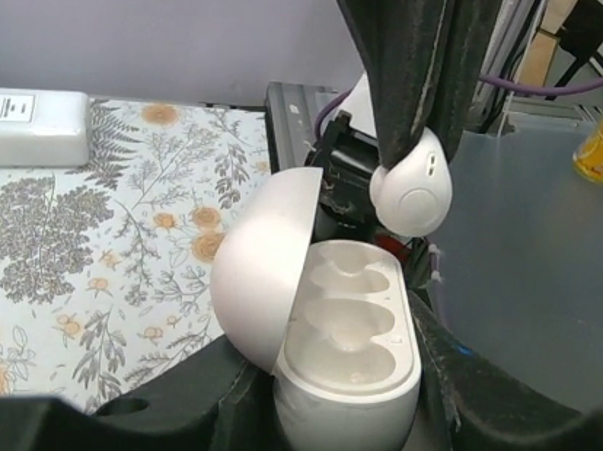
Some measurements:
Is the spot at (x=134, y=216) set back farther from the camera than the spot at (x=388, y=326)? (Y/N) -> Y.
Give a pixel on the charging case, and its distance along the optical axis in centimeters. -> (x=344, y=357), 9.1 centimeters
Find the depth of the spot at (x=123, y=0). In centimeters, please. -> 65.4 centimeters.
